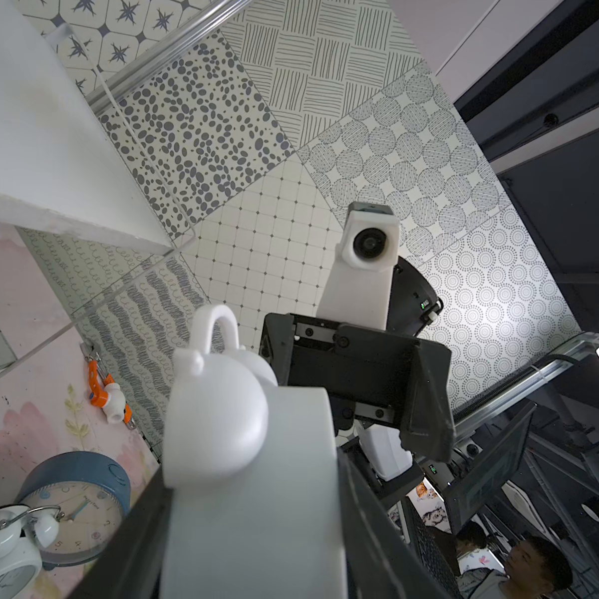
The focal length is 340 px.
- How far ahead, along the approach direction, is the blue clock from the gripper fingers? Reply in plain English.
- Roughly 17.5 cm ahead of the tips.
